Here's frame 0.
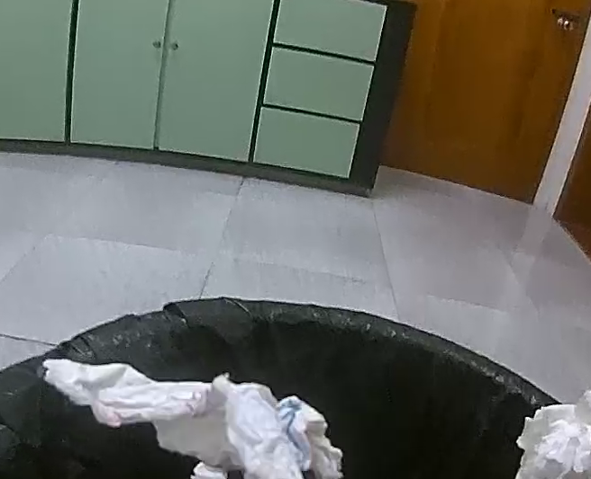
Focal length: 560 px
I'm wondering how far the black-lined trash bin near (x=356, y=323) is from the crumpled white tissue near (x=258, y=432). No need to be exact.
About 0.2 m, straight-line.

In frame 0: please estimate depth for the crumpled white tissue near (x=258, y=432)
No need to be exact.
Its depth is about 0.1 m.

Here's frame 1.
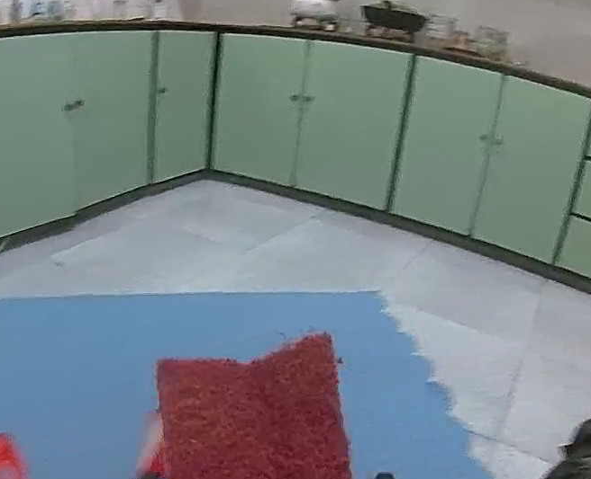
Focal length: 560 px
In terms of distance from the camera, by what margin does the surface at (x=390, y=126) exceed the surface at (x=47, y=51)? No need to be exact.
0.6 m more distance.

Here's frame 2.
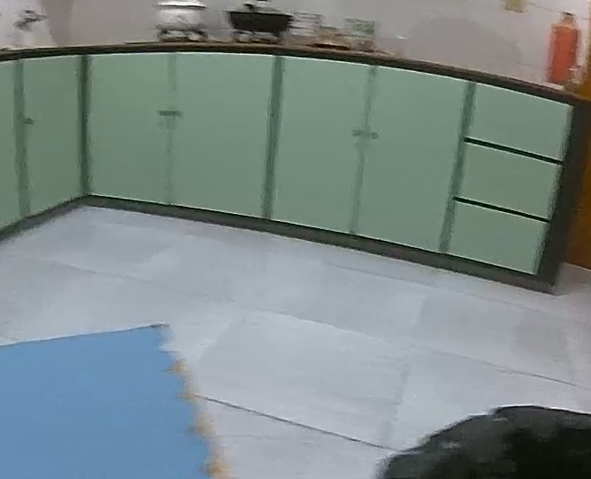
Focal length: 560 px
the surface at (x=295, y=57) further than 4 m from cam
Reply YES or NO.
NO

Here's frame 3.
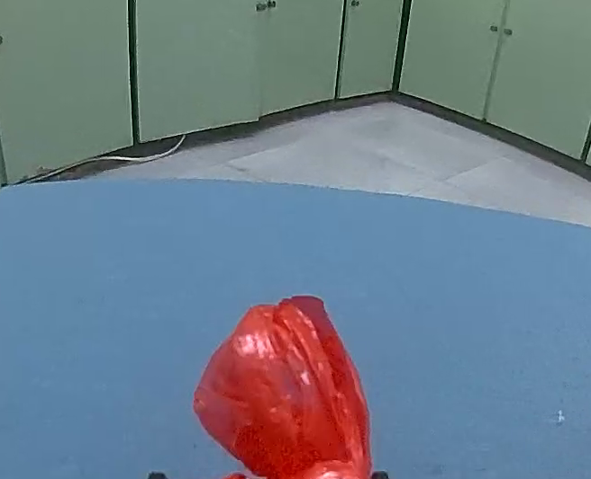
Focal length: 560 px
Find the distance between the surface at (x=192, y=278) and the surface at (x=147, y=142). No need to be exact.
About 1.6 m, straight-line.

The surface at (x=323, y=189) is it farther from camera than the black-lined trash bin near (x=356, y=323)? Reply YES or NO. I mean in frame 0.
YES

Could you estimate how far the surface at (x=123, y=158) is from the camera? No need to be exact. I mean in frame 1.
Close to 2.2 m.

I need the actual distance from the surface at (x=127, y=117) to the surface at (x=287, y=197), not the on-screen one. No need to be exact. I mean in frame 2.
Roughly 0.8 m.

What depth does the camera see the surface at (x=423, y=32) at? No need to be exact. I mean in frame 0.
The surface at (x=423, y=32) sits about 2.4 m away.

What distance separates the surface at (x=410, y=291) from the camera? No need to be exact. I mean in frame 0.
It's roughly 1.5 m from the lens.

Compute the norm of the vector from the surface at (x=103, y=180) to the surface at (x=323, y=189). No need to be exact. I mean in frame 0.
~0.8 m

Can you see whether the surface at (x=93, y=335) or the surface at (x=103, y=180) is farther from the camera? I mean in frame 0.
The surface at (x=103, y=180) is the more distant one.

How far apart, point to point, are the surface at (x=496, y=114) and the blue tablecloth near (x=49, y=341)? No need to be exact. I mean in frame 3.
My estimate is 2.3 m.

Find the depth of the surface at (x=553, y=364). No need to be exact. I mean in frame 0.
Approximately 1.3 m.

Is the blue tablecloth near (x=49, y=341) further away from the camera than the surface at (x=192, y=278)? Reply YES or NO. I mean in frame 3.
NO

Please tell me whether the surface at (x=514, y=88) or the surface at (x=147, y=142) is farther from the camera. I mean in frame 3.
The surface at (x=514, y=88).

